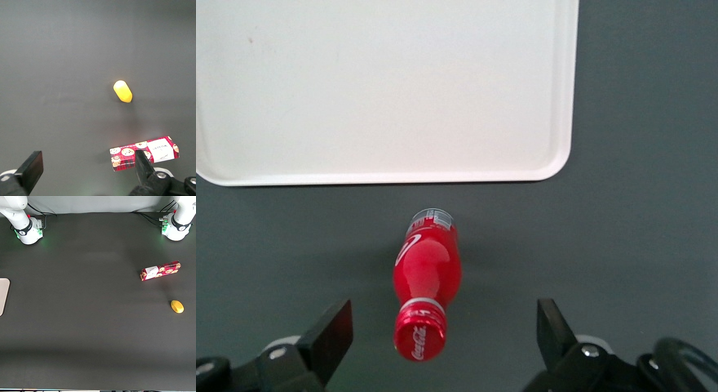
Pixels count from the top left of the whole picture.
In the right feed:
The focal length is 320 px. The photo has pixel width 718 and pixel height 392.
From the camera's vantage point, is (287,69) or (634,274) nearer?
(287,69)

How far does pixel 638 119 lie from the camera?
1.083 feet

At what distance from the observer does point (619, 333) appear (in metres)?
0.385

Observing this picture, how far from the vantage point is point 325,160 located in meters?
0.317

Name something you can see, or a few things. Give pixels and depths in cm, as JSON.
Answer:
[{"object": "upright coke bottle", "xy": [427, 282], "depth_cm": 20.1}]

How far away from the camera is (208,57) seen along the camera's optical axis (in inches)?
11.42

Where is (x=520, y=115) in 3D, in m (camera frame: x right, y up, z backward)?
(0.061, 0.082, -0.320)

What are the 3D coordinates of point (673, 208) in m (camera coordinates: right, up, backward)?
(0.242, -0.014, -0.355)

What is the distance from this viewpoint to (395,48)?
0.982 ft

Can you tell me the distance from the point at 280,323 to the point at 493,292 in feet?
0.798

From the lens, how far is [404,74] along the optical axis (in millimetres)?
305

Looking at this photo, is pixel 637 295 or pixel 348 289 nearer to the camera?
pixel 348 289

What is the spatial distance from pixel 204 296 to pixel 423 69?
1.101 feet

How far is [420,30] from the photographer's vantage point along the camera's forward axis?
11.71 inches

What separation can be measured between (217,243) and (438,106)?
272 mm

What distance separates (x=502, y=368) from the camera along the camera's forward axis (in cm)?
38.3

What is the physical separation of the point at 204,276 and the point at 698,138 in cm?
55.4
